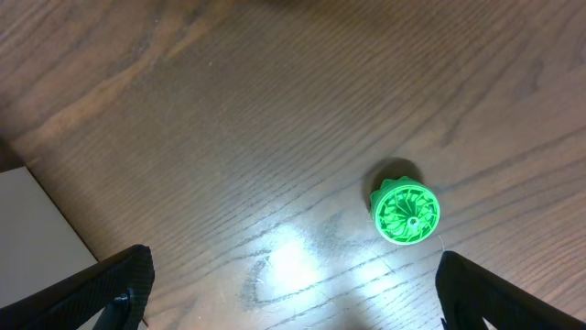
At which pixel can you see the green ridged toy, and how far away, in mm? Return JSON.
Answer: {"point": [406, 213], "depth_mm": 230}
closer one? the surface at column 478, row 304 / the surface at column 537, row 91
Return JSON.
Answer: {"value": "surface at column 478, row 304"}
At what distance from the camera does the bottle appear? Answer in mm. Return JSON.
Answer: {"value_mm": null}
